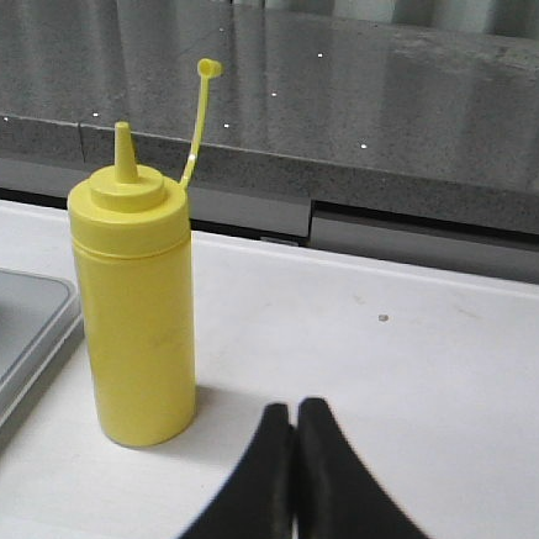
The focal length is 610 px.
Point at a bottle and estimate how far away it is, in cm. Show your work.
Pixel: (127, 210)
Endpoints: (73, 245), (190, 254)
Apparent span = sqrt((190 - 73)**2 + (254 - 245)**2) = 117 px
True span ~ 5.9 cm
Distance from the camera = focal length * true span / apparent span = 610 * 5.9 / 117 = 30.8 cm
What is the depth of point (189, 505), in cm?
35.7
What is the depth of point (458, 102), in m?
0.708
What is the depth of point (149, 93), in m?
0.655
